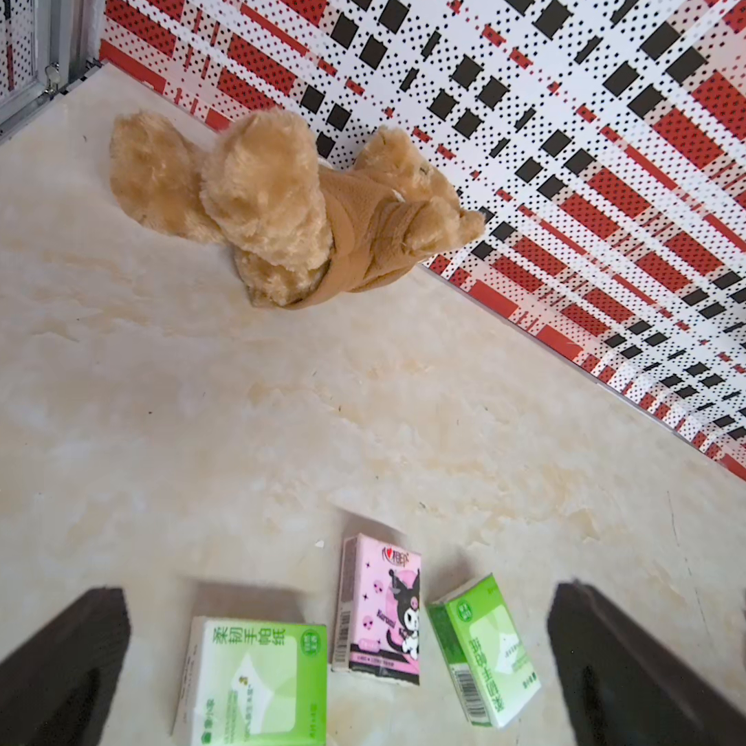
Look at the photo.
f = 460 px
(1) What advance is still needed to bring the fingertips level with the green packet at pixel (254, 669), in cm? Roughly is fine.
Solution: I'd say 8 cm.
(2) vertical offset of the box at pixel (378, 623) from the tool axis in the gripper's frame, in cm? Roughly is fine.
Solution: In the gripper's frame, the vertical correction needed to align with the box at pixel (378, 623) is 18 cm down.
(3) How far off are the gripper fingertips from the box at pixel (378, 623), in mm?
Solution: That's about 221 mm.
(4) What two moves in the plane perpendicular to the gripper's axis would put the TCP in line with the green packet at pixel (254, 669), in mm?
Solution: Move 42 mm to the left and 163 mm down.
